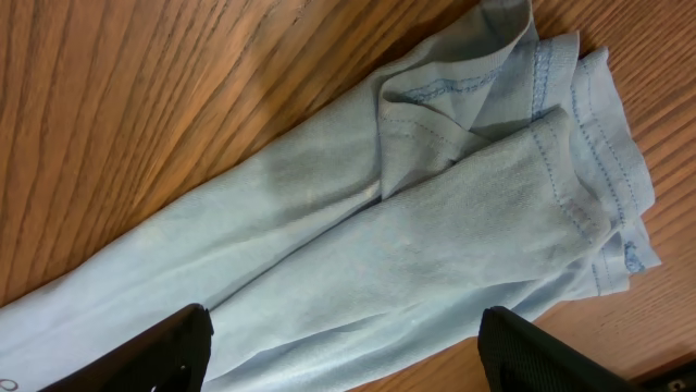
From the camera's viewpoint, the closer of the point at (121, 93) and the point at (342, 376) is the point at (121, 93).
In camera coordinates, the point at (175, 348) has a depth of 76 mm.
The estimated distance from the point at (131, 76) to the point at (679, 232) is 290 mm.
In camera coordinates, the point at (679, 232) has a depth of 193 mm.
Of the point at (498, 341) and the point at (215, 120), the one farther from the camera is the point at (215, 120).
